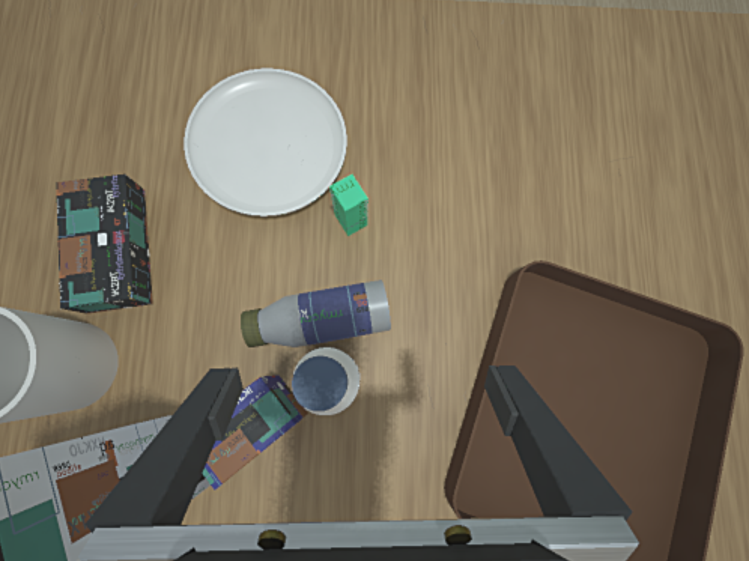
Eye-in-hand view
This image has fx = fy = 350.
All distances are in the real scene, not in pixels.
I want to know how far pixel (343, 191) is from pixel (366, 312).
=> approx. 9 cm
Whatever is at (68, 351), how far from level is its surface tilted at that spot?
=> approx. 89 degrees
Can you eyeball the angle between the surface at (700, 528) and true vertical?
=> approx. 1 degree
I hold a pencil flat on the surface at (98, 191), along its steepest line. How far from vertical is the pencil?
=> approx. 90 degrees
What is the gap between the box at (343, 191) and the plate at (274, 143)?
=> approx. 2 cm
